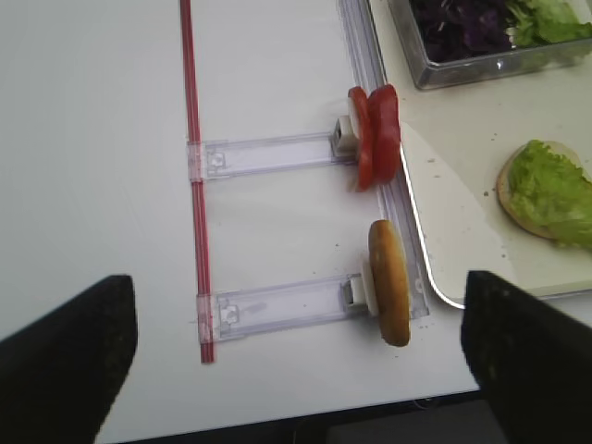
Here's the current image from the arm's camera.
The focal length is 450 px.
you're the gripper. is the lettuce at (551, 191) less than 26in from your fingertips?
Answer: Yes
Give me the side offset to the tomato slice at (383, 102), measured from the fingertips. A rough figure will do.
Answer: Roughly 3in to the right for the tomato slice at (383, 102).
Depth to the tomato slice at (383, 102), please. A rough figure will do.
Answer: Depth: 14in.
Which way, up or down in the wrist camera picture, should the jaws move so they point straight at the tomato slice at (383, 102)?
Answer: The answer is up.
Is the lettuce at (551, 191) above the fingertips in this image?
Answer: Yes.
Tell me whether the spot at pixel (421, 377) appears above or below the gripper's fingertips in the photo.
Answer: In the photo, the spot at pixel (421, 377) is below the gripper's fingertips.
